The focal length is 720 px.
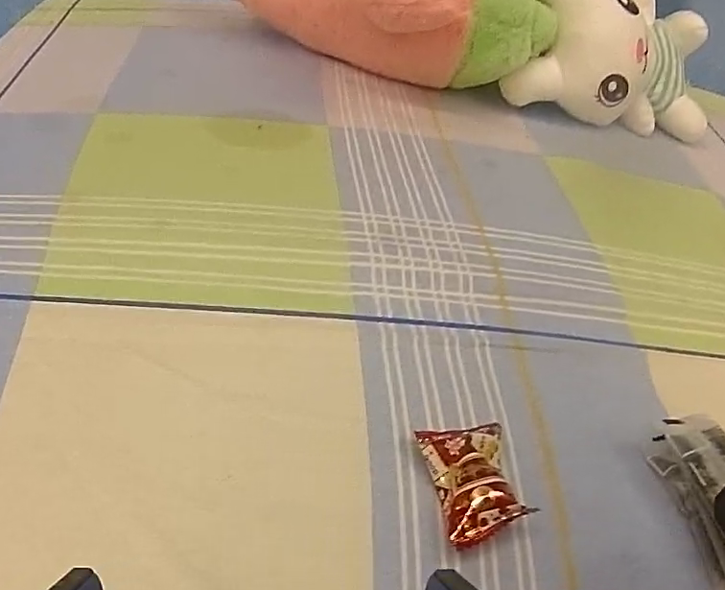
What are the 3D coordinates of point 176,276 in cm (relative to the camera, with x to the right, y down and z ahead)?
(-8.6, -1.0, 33.0)

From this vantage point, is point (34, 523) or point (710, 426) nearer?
point (34, 523)

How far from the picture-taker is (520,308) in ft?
1.166

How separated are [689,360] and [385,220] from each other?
179 mm

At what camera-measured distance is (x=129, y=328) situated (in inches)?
11.84

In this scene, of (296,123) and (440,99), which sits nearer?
(296,123)

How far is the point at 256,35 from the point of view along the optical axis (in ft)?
1.853

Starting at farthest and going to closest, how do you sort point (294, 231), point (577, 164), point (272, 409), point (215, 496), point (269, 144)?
1. point (577, 164)
2. point (269, 144)
3. point (294, 231)
4. point (272, 409)
5. point (215, 496)

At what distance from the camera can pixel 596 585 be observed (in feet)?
0.806

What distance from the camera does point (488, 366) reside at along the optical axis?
322mm

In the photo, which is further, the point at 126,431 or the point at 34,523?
the point at 126,431

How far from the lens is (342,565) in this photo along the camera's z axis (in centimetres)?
23.5

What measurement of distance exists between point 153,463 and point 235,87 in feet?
1.024

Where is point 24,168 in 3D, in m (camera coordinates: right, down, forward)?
(-0.192, -0.079, 0.380)

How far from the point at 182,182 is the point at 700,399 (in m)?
0.297

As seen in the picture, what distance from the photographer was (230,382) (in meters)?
0.288

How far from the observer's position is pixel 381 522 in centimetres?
25.2

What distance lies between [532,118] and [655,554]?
1.174ft

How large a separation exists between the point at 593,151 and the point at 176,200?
0.305 m

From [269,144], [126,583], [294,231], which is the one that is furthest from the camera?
[269,144]

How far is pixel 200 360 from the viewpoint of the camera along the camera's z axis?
0.968 ft

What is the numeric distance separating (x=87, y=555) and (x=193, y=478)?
49mm

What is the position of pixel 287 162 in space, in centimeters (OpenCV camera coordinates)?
(-4.3, -7.8, 41.7)
